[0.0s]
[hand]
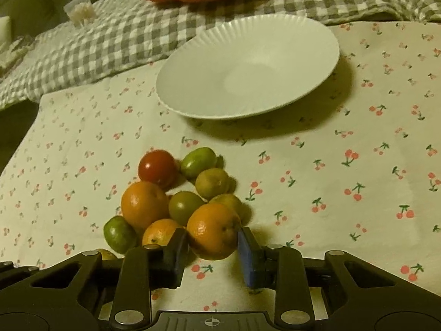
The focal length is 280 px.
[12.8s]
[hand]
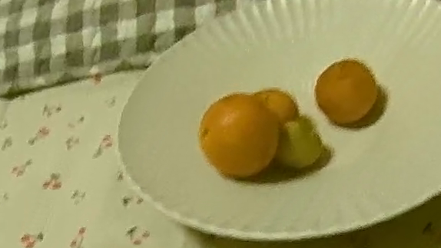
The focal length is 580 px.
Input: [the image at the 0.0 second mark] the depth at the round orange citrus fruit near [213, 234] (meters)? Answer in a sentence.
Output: It's about 0.135 metres away.
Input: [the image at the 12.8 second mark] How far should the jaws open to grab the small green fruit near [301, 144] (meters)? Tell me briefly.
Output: Around 0.025 metres, I'd say.
